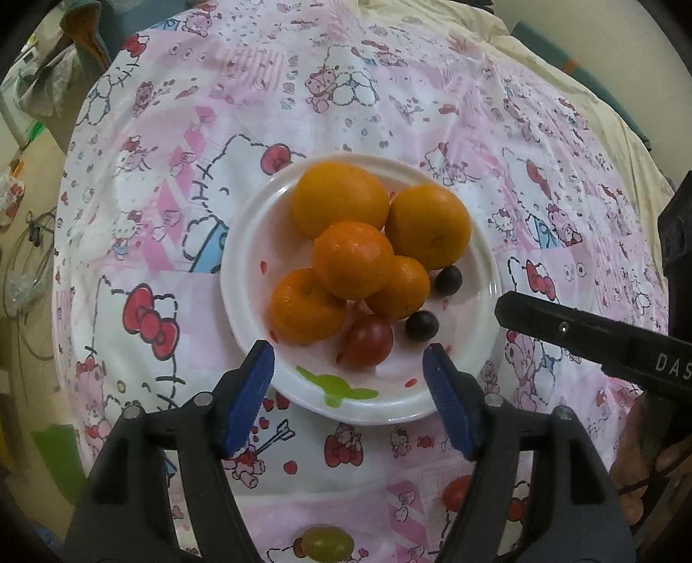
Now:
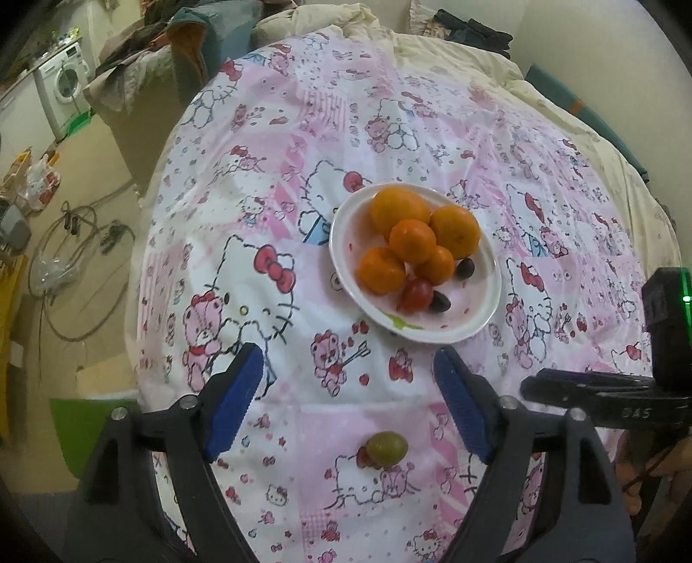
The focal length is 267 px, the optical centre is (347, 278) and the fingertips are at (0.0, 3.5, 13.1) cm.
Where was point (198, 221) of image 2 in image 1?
[79, 253]
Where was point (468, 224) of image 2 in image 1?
[450, 214]
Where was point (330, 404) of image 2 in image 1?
[248, 495]
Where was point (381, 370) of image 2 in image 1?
[314, 456]
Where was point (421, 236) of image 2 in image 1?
[360, 254]
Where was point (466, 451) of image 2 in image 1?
[439, 526]
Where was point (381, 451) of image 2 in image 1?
[320, 549]
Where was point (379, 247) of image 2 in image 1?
[302, 271]
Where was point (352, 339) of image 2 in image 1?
[265, 419]
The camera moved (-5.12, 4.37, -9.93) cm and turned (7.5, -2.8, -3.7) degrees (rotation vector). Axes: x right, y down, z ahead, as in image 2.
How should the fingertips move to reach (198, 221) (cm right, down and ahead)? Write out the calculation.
Match in image 1: (79, 253)
Lens distortion: too large to triangulate
Depth ≈ 24.4 cm
Right of the camera ≈ -15.7 cm
Down from the camera ≈ -6.0 cm
From the fingertips = (right, down, depth) - fingertips = (-15.7, -6.0, 24.4) - (0.0, 3.5, 13.1) = (-15.7, -9.5, 11.3) cm
If I closed now, would that point be between the fingertips? no
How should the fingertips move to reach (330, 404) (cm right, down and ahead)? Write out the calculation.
Match in image 1: (248, 495)
Lens distortion: too large to triangulate
Depth ≈ 20.0 cm
Right of the camera ≈ -1.4 cm
Down from the camera ≈ 10.3 cm
From the fingertips = (right, down, depth) - fingertips = (-1.4, 10.3, 20.0) - (0.0, 3.5, 13.1) = (-1.4, 6.8, 6.9) cm
If I closed now, would that point be between the fingertips? no
